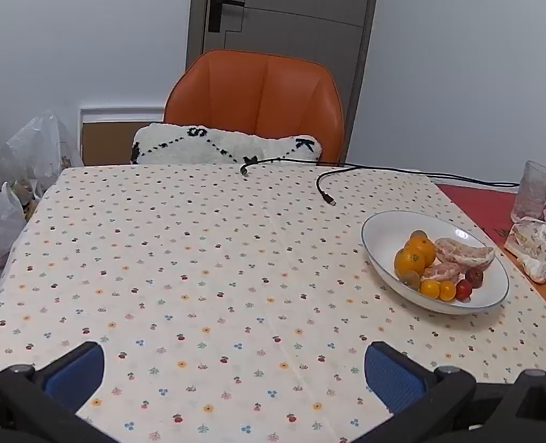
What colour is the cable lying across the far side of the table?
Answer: Black
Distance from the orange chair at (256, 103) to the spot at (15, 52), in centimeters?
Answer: around 122.8 cm
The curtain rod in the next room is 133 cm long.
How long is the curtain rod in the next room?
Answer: The curtain rod is 133 cm long.
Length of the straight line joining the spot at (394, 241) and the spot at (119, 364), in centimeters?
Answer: around 38.0 cm
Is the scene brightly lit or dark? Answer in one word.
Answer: Bright
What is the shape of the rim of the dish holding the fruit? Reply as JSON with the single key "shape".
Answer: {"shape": "round"}
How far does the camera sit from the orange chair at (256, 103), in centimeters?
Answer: around 106.4 cm
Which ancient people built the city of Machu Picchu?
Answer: The Inca
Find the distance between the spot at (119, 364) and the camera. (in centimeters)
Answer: around 29.9 cm
